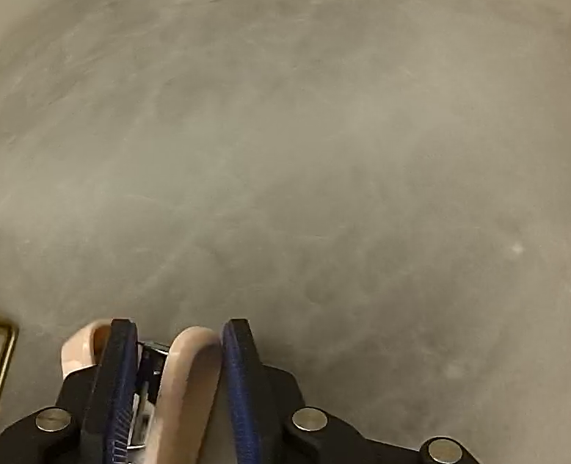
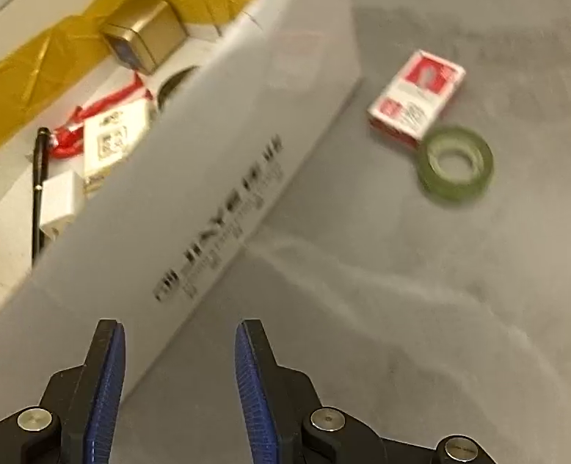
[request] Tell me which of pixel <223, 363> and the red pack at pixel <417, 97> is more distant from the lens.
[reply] The red pack at pixel <417, 97>.
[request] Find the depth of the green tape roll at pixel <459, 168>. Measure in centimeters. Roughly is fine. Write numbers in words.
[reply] Twenty-six centimetres.
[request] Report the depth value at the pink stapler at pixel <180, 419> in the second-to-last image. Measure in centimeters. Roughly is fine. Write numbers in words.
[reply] Eleven centimetres.
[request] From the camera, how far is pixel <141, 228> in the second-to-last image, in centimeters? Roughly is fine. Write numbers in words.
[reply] Fifteen centimetres.
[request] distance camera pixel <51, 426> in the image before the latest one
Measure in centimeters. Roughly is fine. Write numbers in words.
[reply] Seven centimetres.
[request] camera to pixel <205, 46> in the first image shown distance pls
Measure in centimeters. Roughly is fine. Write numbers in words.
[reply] Seventeen centimetres.
